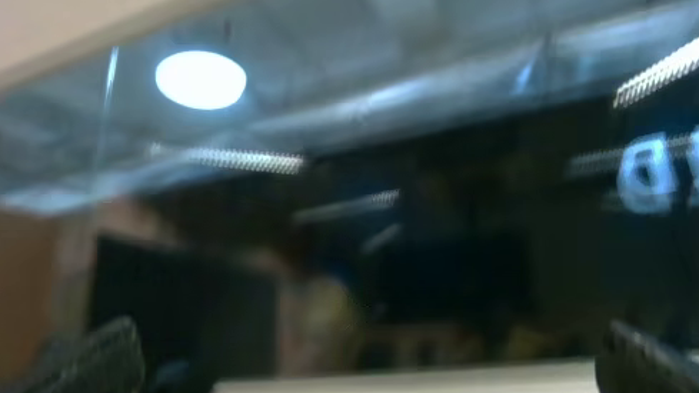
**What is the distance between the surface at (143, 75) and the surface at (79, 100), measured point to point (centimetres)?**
11.9cm.

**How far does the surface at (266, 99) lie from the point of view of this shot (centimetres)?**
75.1cm.

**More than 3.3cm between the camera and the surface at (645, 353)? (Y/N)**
Y.

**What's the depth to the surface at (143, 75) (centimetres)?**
66.9cm.

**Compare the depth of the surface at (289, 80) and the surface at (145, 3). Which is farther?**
The surface at (289, 80).

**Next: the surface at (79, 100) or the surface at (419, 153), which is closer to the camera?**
The surface at (79, 100).

